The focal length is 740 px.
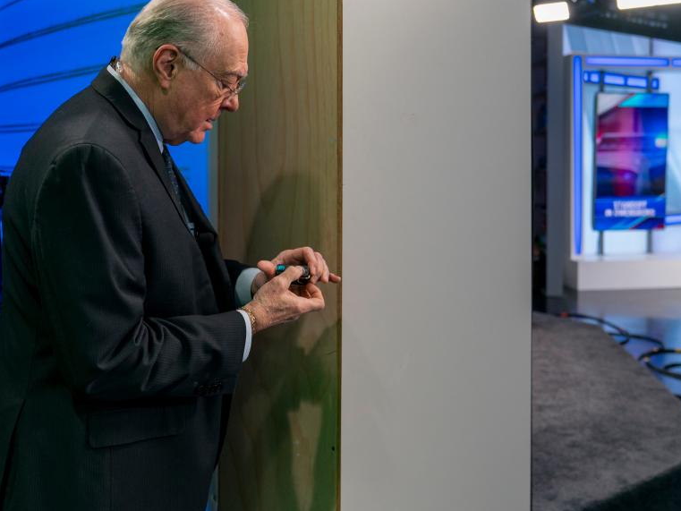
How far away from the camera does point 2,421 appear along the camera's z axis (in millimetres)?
1282

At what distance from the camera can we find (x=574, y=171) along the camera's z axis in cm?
788

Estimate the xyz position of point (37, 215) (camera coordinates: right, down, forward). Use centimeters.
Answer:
(-46, -6, 114)

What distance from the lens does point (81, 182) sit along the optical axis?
113cm

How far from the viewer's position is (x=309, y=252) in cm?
144

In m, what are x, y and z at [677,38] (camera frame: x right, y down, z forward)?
(4.75, -3.07, 10.24)

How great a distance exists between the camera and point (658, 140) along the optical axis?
8264 millimetres

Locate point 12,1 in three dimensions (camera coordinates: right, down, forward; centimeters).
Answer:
(-136, -106, 314)

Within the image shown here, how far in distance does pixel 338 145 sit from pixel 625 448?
2.14 m

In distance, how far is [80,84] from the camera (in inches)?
99.7

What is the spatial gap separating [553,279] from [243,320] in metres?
7.04

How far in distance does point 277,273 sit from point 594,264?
710cm

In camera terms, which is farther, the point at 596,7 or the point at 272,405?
the point at 596,7

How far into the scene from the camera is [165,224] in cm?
125

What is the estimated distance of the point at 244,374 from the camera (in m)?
1.81

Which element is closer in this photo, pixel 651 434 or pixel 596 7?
pixel 651 434

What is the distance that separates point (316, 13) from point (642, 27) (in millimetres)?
9708

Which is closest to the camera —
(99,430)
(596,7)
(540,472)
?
(99,430)

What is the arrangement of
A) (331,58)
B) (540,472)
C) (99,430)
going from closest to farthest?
(99,430) → (331,58) → (540,472)

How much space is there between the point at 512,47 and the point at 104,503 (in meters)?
1.33

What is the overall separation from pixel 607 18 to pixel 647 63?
2.10 metres

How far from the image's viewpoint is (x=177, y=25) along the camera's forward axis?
4.05 feet
